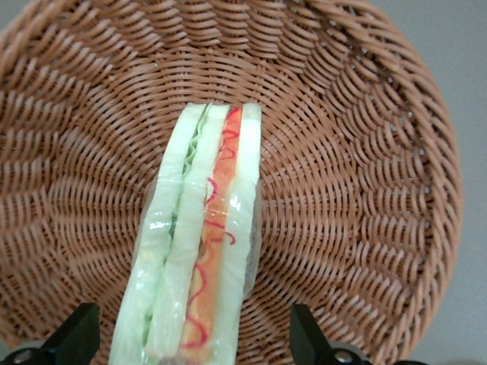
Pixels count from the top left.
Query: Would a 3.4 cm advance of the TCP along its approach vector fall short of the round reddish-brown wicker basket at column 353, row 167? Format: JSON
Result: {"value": true}
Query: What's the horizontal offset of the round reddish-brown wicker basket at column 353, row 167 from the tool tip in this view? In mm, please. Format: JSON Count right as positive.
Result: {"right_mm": 100}
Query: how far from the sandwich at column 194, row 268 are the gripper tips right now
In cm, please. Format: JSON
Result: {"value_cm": 3.9}
